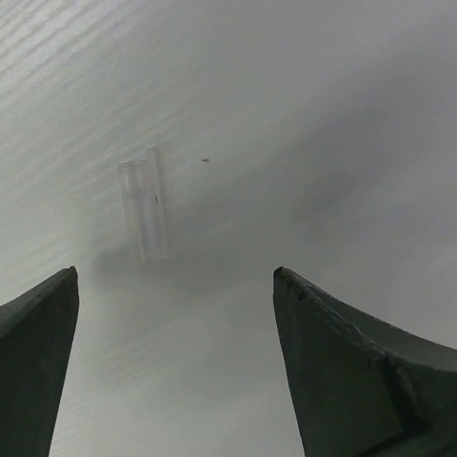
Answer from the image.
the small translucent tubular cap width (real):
15 mm
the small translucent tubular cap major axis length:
41 mm
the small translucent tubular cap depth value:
158 mm
